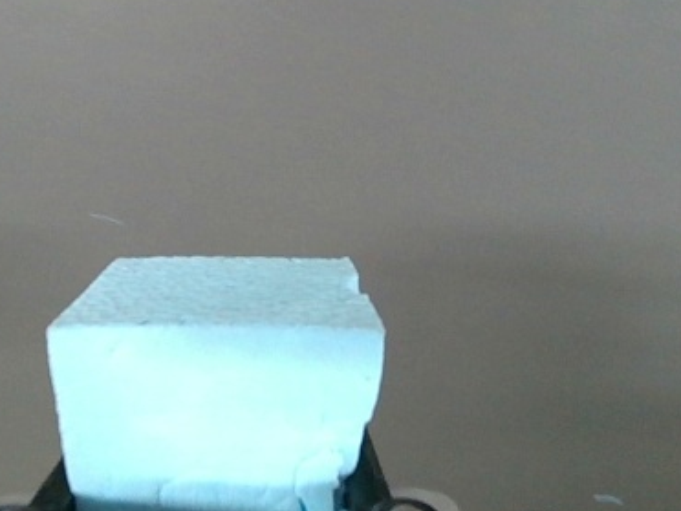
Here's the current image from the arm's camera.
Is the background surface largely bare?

Yes, the background surface is largely bare.

Estimate how far from the lens the point at (72, 326) is.

The estimated depth of the point at (72, 326) from the camera is 11.5 centimeters.

Does the gap between the lens and the point at (335, 387) exceed 30 centimeters? True or false?

False

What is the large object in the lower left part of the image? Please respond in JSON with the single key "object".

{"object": "pale blue-white block"}

Which would the camera see as farther away: the point at (312, 478) or the point at (205, 169)?

Of the point at (312, 478) and the point at (205, 169), the one sitting further away is the point at (205, 169).

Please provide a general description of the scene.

A pale blue-white block with a rough top and chipped edges appears in the lower left part of the image, with dark gripper parts visible beside its base. Behind it is a plain greyish-brown surface with a few small pale marks and a faint shadow towards the right.

Which is further off, the blue block at pixel (218, 385) or the point at (553, 206)?

For the blue block at pixel (218, 385) versus the point at (553, 206), the deeper object is the point at (553, 206).

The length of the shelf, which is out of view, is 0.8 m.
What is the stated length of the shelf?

The stated length of the shelf is 0.8 m.

